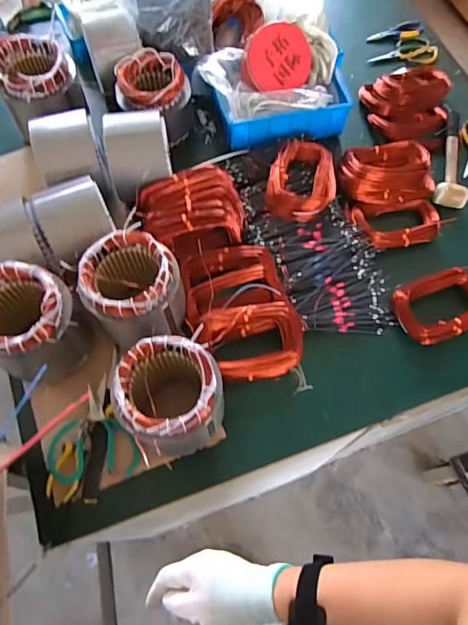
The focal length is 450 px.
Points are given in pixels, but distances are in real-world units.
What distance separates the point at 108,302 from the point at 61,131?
1.229ft

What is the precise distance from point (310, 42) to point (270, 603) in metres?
1.025

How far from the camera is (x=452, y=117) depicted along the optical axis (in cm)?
104.3

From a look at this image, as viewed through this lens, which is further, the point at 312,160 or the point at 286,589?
the point at 312,160

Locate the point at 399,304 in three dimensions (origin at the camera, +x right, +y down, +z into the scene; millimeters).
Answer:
(304, -14, 817)

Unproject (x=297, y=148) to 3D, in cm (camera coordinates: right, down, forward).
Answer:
(13.0, -33.4, 94.1)

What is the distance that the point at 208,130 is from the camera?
3.489 ft

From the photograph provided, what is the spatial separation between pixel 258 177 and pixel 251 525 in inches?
39.56

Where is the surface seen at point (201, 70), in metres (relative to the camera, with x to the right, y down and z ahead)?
(-0.064, -0.491, 0.954)

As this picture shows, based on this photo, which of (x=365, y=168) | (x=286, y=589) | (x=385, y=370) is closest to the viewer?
(x=286, y=589)

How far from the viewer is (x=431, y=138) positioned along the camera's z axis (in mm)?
1038

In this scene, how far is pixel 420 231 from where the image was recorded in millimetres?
891

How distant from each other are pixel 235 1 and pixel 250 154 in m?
0.371

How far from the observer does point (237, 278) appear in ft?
2.686

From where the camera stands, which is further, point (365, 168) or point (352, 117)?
point (352, 117)

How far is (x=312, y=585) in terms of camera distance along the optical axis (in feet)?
1.369

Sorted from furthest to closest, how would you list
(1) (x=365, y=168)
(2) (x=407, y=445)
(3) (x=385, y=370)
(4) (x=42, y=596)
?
1. (2) (x=407, y=445)
2. (4) (x=42, y=596)
3. (1) (x=365, y=168)
4. (3) (x=385, y=370)

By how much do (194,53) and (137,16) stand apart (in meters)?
0.137

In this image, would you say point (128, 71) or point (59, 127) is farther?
point (128, 71)

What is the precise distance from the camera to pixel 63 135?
855 millimetres

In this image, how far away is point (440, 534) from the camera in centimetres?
135.9

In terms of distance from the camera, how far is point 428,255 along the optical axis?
2.945 feet

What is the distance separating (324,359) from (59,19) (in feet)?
3.308
